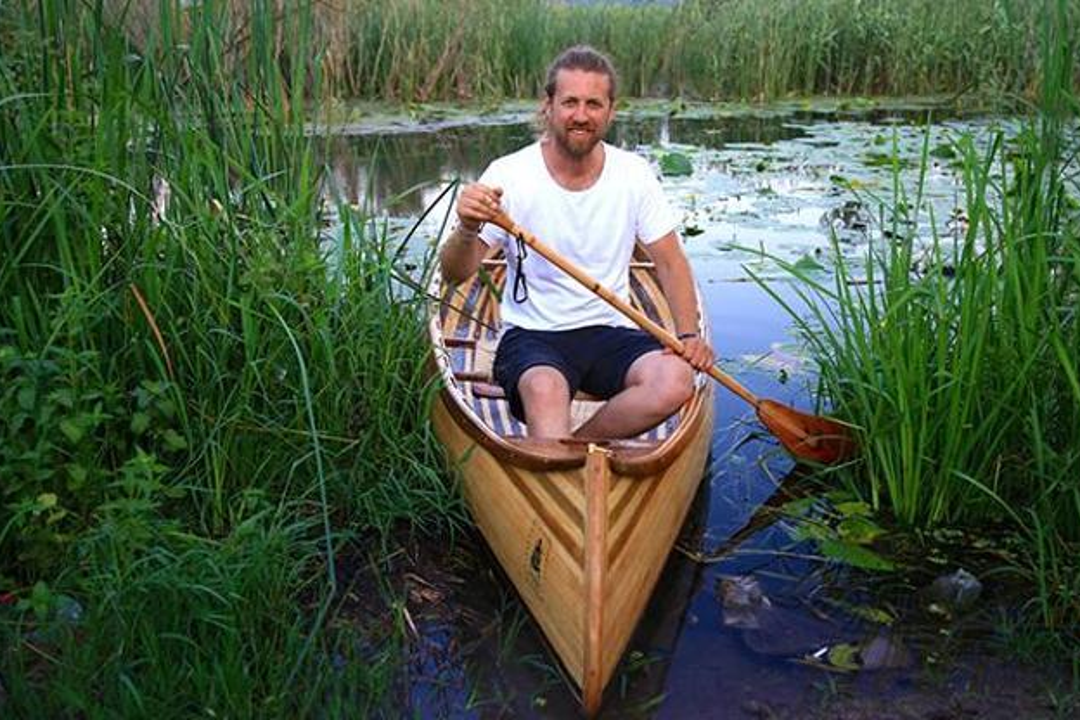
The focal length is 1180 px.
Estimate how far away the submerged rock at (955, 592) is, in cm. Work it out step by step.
Endpoints: (928, 589), (983, 589)
Physical size ≈ 14.7 cm
Apparent size = 983 - 928 = 55 px
Distance = focal length * physical size / apparent size = 1180 * 14.7 / 55 = 315.4 cm
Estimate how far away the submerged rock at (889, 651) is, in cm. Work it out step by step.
Endpoints: (859, 656), (911, 651)
Physical size ≈ 13.0 cm
Apparent size = sqrt((911 - 859)^2 + (656 - 651)^2) = 52 px
Distance = focal length * physical size / apparent size = 1180 * 13.0 / 52 = 295.0 cm
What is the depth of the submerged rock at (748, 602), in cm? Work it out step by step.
Endpoints: (720, 602), (772, 602)
Physical size ≈ 14.3 cm
Apparent size = 772 - 720 = 52 px
Distance = focal length * physical size / apparent size = 1180 * 14.3 / 52 = 324.5 cm
